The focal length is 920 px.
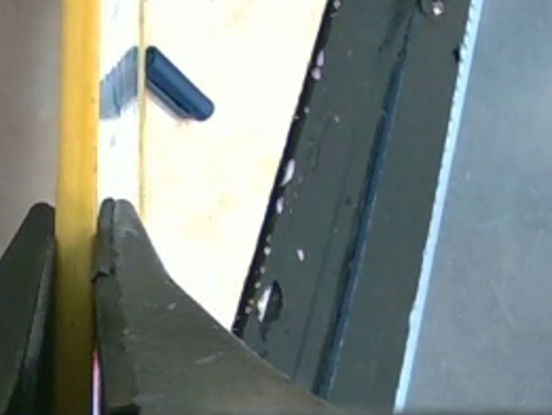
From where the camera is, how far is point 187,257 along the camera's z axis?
0.396 meters

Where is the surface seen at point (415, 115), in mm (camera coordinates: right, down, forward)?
(76, -53, 544)

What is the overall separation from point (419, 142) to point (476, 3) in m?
0.126

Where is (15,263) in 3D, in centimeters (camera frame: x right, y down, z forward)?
(-3.4, 0.7, 11.6)

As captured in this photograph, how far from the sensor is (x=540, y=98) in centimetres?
67.5

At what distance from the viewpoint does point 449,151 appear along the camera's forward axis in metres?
0.571

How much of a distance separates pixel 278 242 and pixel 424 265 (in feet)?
0.401

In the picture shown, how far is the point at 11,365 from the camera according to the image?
0.276 ft

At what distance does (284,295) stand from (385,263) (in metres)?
0.082

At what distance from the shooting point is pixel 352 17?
19.97 inches

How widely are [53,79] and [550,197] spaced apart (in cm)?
42.1

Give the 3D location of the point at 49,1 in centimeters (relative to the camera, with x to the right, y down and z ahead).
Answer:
(-8.8, -8.0, 34.5)

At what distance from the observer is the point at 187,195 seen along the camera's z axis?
1.309 ft

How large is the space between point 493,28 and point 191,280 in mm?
330

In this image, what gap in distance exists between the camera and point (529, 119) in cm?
65.9

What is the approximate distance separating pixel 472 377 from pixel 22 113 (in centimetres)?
33.3

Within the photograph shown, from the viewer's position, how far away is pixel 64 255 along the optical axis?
4.84 inches

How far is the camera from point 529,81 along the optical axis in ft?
2.183
